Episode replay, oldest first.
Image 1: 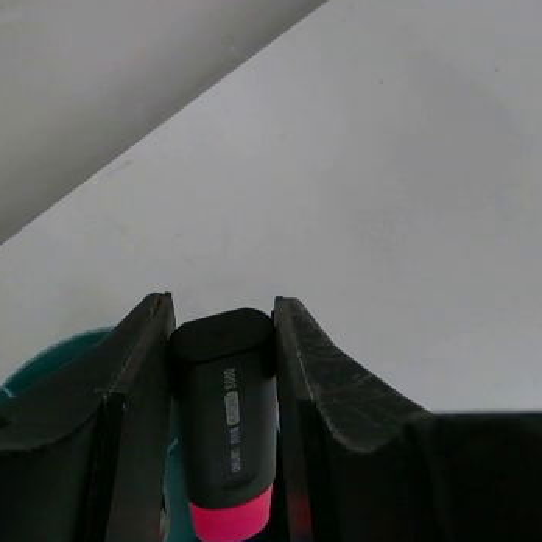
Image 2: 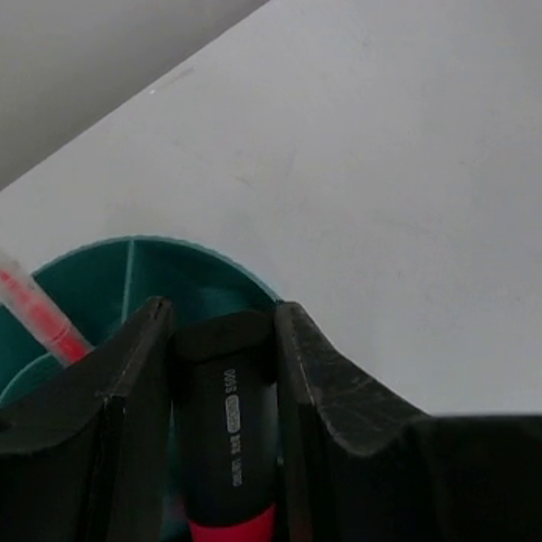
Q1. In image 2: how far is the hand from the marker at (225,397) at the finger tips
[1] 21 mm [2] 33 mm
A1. [1] 21 mm

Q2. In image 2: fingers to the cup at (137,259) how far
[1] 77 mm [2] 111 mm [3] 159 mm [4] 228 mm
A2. [1] 77 mm

